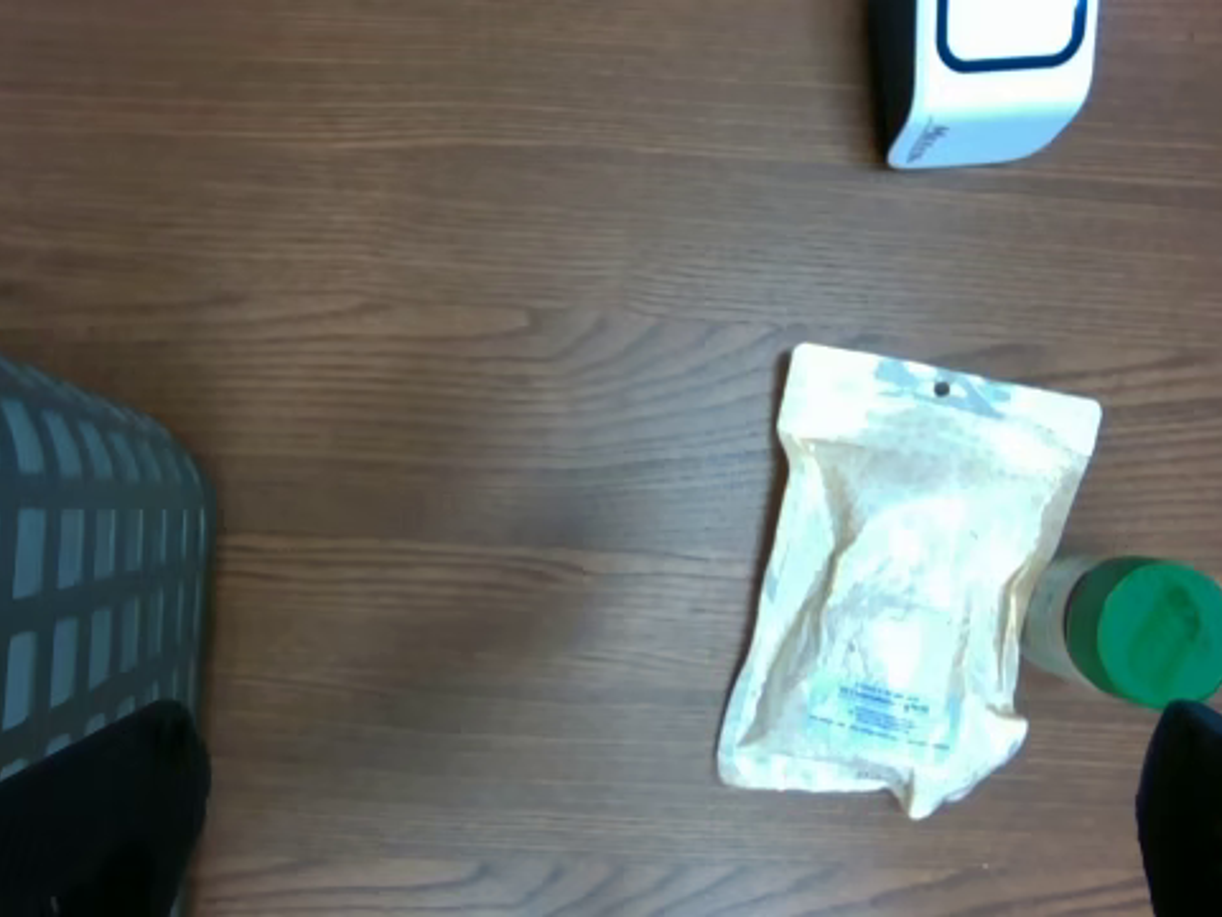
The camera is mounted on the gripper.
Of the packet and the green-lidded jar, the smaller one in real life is the green-lidded jar.
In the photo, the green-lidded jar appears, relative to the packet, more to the right.
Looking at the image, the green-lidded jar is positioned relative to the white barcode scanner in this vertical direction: down.
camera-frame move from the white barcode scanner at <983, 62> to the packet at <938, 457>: 1.0 centimeters to the left, 18.5 centimeters down and 3.4 centimeters forward
